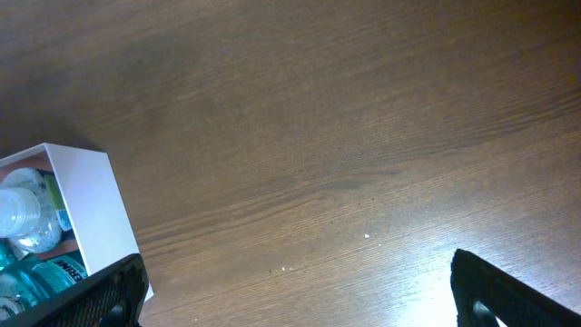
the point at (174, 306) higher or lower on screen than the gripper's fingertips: lower
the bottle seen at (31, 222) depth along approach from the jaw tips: 13.8 cm
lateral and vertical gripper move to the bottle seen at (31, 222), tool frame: left 22.7 cm and down 8.4 cm
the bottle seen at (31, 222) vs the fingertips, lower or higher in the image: higher
